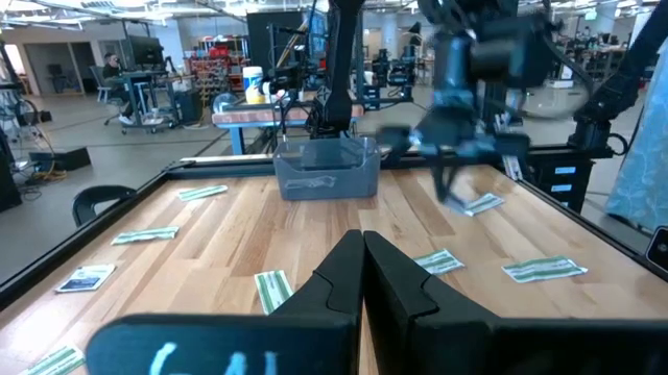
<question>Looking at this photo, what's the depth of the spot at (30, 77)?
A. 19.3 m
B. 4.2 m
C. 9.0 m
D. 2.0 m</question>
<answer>B. 4.2 m</answer>
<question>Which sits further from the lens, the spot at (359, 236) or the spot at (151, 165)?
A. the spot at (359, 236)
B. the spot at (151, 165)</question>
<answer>B. the spot at (151, 165)</answer>
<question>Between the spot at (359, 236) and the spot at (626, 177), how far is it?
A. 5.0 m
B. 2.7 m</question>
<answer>B. 2.7 m</answer>
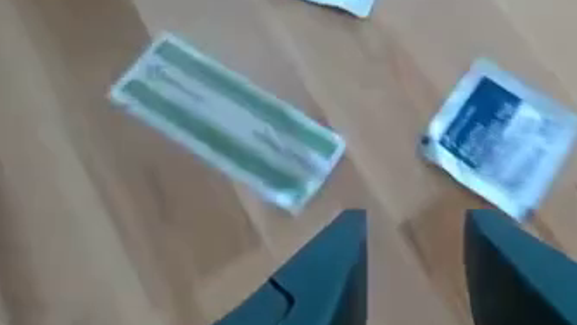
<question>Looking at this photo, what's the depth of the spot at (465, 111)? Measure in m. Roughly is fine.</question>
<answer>0.2 m</answer>
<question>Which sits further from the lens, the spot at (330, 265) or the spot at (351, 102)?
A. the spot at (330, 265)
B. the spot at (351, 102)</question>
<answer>B. the spot at (351, 102)</answer>
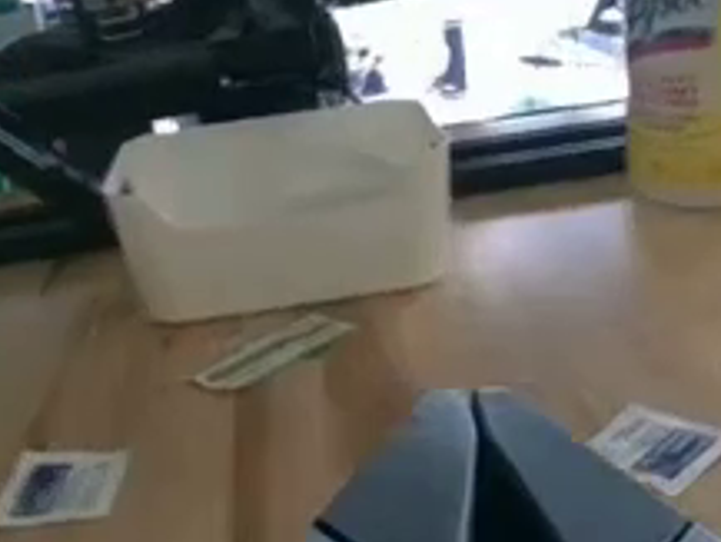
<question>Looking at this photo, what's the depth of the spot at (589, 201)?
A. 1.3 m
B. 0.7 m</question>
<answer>B. 0.7 m</answer>
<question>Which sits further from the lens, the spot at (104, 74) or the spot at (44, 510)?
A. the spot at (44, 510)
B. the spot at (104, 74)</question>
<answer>B. the spot at (104, 74)</answer>
